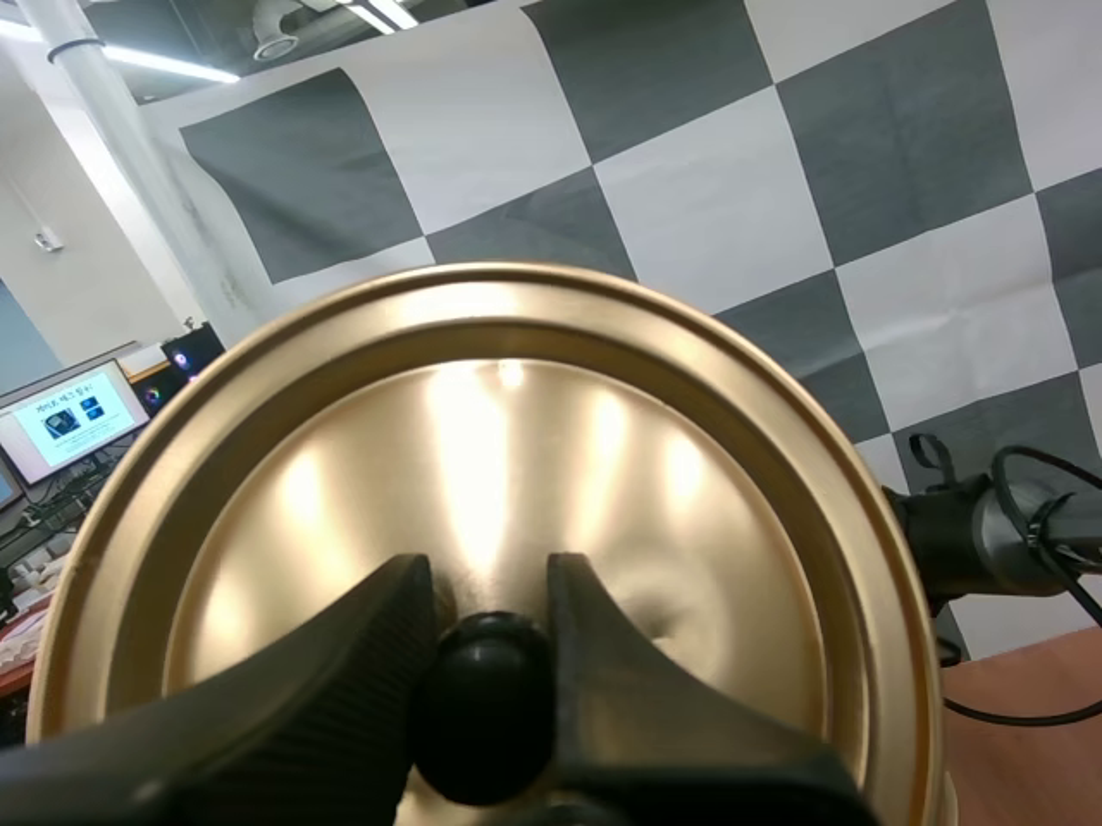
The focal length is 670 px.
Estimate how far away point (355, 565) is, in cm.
14.2
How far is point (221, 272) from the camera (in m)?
0.593
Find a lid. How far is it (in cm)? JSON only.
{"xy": [479, 417], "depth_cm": 14.9}
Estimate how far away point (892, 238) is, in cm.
55.3
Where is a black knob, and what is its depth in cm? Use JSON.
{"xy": [484, 701], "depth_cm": 11.2}
